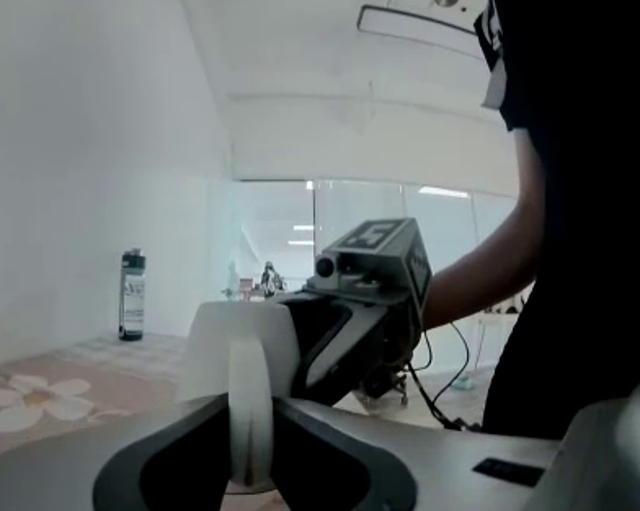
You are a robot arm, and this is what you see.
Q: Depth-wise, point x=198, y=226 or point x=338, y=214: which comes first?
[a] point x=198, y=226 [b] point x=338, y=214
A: a
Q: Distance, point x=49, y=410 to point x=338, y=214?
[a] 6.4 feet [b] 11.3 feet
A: b
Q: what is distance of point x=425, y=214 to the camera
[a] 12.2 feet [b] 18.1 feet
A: a
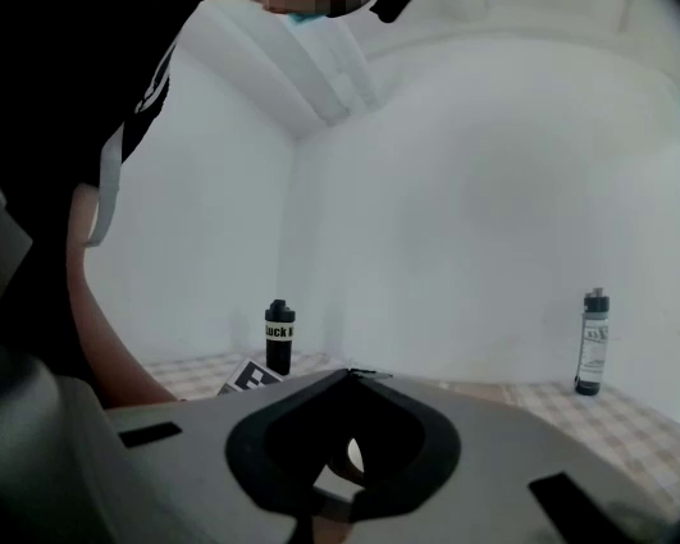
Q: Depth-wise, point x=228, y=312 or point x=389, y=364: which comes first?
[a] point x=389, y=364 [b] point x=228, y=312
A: a
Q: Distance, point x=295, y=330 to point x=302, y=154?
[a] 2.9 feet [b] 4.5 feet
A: a
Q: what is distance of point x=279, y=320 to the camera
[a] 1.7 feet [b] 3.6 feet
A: a
